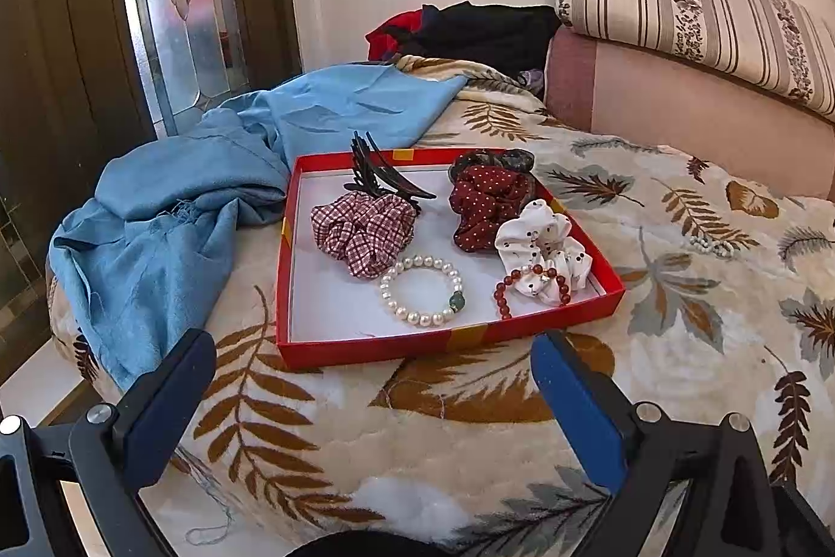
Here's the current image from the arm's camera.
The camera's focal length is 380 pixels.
Input: On a mirror-reversed display of this view, which side of the plaid scrunchie seen at (358, 229) would the white scrunchie seen at (534, 237) show up on, left or right?
[1] right
[2] left
Output: 2
Input: If an outpainting tool extended the scene outward past the plaid scrunchie seen at (358, 229), away from the white scrunchie seen at (534, 237), which border would grow, left or right?
[1] right
[2] left
Output: 2
